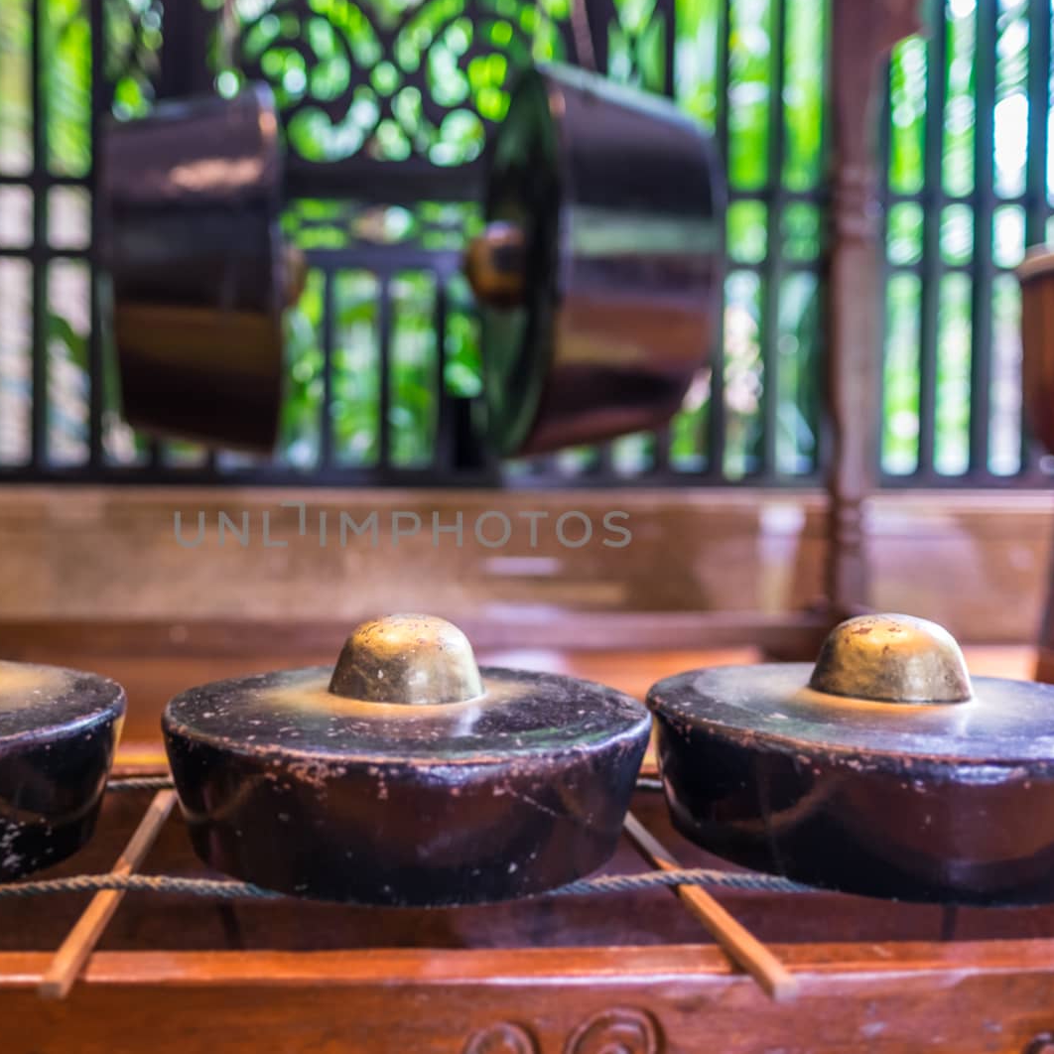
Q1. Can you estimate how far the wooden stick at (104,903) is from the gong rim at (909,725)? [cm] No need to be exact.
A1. approx. 35 cm

